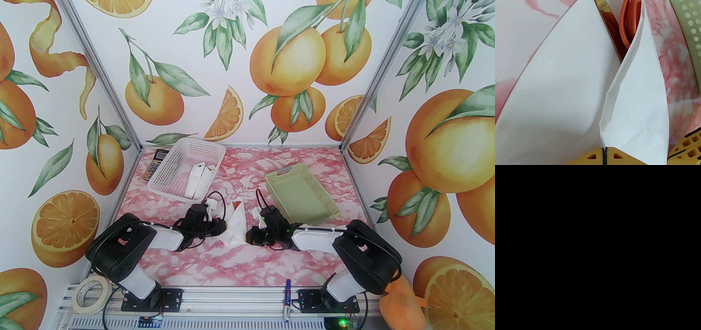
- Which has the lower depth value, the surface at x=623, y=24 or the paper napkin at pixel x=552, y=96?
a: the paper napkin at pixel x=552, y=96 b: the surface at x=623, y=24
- a
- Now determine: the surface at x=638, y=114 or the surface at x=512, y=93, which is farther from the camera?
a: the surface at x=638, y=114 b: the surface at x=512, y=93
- a
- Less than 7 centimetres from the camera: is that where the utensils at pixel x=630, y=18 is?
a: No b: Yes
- a
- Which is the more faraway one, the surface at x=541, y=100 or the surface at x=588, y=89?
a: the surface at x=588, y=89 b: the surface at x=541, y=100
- a
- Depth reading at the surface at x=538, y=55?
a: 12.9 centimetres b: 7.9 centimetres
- b
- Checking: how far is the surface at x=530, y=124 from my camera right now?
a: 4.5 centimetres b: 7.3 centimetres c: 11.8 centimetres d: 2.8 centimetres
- b
